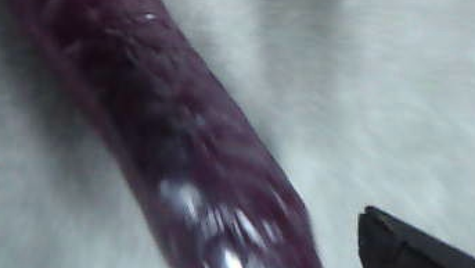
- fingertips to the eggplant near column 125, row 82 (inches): 2
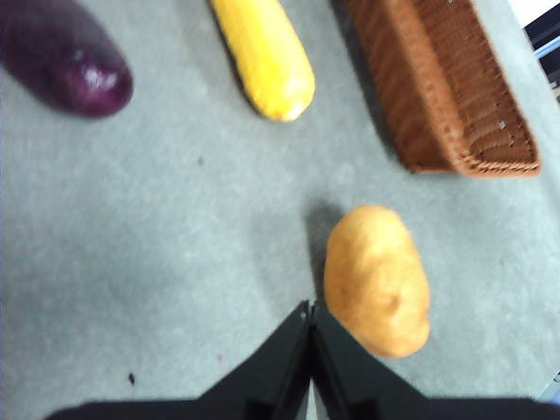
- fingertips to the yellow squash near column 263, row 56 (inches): 8
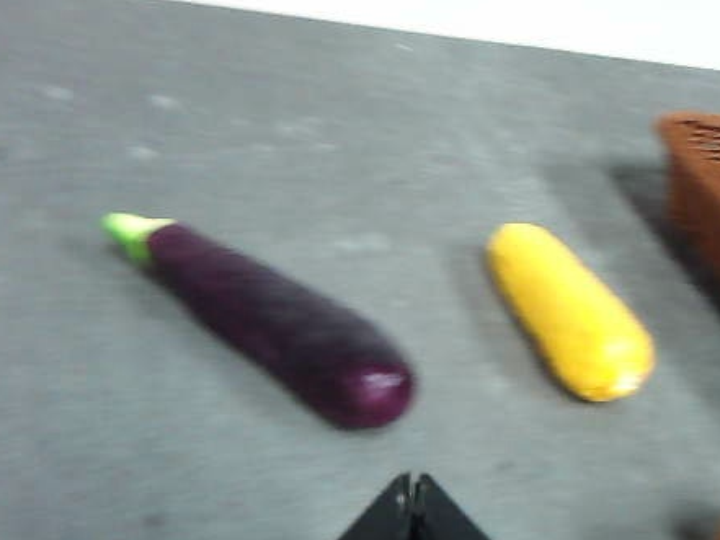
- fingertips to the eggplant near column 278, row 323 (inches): 8
